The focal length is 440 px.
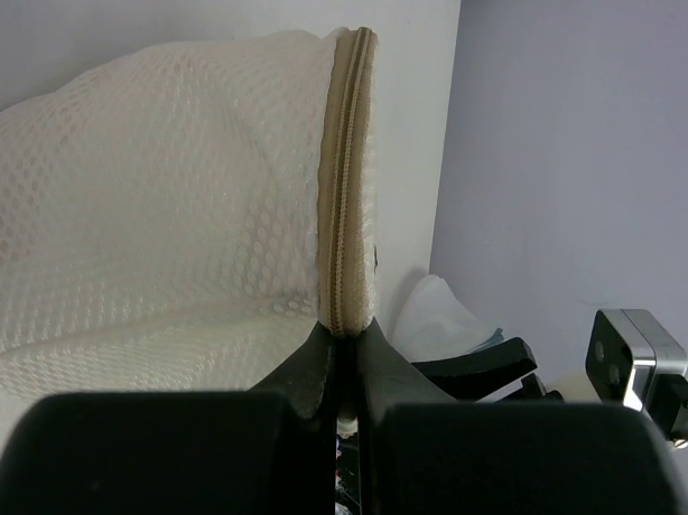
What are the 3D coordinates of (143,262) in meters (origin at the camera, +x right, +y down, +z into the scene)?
(-0.070, 0.002, 0.154)

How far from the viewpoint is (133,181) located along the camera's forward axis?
6.01 inches

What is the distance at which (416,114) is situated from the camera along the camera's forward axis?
56.4 cm

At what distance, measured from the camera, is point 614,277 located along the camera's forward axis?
632 mm

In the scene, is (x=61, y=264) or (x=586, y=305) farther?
(x=586, y=305)

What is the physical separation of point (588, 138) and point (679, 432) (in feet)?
1.840

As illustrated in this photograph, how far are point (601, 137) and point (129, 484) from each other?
73.7 cm

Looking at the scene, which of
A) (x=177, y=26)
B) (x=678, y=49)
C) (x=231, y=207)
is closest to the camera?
(x=231, y=207)

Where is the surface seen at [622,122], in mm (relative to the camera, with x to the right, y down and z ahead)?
(396, -192, 613)

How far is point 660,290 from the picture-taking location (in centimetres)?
60.4

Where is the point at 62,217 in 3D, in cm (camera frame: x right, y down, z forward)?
(-10.0, -1.4, 15.6)

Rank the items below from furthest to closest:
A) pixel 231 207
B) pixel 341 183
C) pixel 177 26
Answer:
pixel 177 26
pixel 231 207
pixel 341 183

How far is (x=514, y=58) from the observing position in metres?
0.676

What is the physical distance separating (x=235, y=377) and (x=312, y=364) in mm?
78

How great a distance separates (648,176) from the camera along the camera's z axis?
602 mm

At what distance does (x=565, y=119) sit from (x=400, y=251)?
33.0 cm

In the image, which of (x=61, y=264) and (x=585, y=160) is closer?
(x=61, y=264)

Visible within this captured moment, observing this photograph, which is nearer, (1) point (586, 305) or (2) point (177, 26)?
(2) point (177, 26)

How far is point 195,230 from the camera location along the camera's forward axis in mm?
148

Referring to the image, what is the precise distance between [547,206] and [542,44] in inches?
9.66

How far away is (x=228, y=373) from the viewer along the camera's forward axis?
0.531 feet

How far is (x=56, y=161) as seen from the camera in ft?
0.510

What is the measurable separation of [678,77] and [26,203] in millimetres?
736
